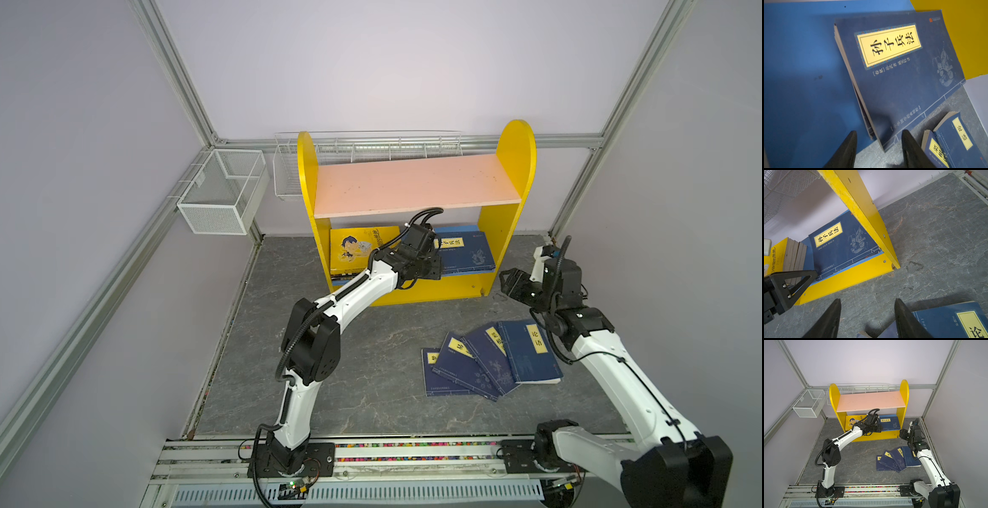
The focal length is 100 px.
required lateral move for the navy book at (841,246)	left
the navy book at (841,246) depth (from camera)	245 mm
